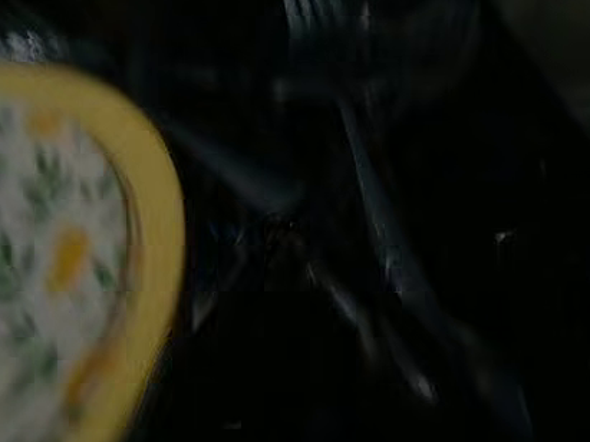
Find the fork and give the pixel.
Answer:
(328, 48)

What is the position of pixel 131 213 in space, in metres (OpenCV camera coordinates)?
(-0.047, -0.003, 0.176)

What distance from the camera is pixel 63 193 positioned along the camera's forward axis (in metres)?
0.189

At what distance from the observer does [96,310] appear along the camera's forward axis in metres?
0.164

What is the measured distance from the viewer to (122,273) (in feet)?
0.548

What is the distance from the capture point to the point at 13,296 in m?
0.175

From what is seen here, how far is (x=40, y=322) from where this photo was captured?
0.552 feet

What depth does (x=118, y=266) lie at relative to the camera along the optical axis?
0.169 metres

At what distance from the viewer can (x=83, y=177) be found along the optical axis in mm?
190

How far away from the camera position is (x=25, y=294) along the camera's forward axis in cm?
17.4
